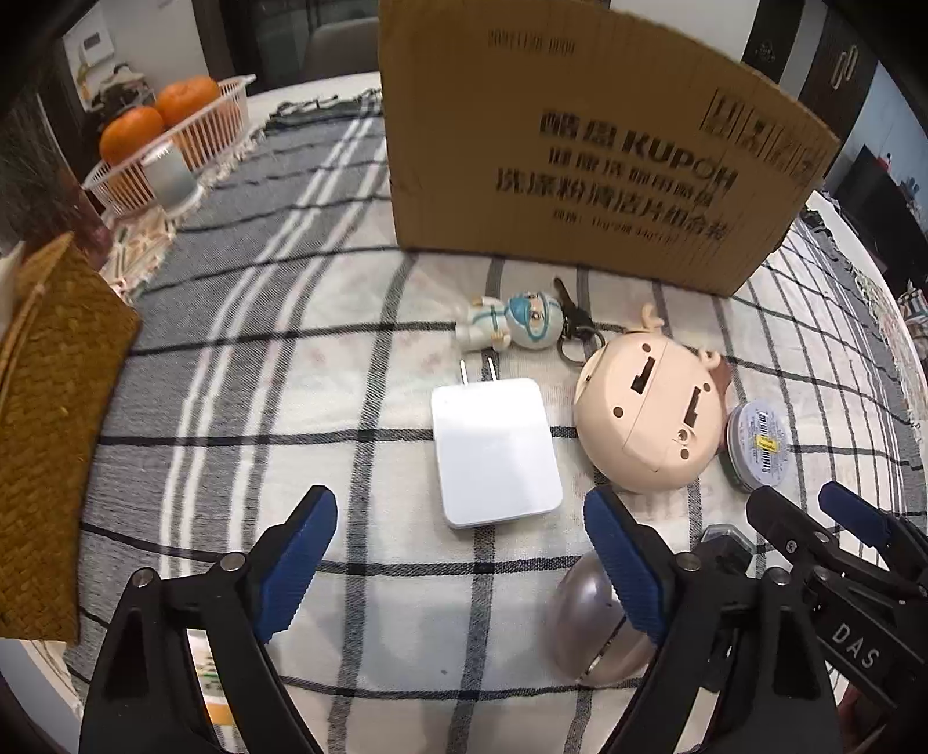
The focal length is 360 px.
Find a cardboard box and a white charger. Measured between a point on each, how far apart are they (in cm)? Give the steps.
Cardboard box: pixel (572, 131), depth ~ 11.2 cm
White charger: pixel (494, 449), depth ~ 12.7 cm
Gap in the image plane ~ 13.2 cm
Depth gap = 12.7 - 11.2 = 1.5 cm
Straight-line distance = sqrt(gap in the image plane**2 + depth gap**2) = sqrt(13.2**2 + 1.5**2) = 13.3 cm
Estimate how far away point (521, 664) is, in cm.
11.1
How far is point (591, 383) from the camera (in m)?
0.13
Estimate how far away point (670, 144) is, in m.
0.10
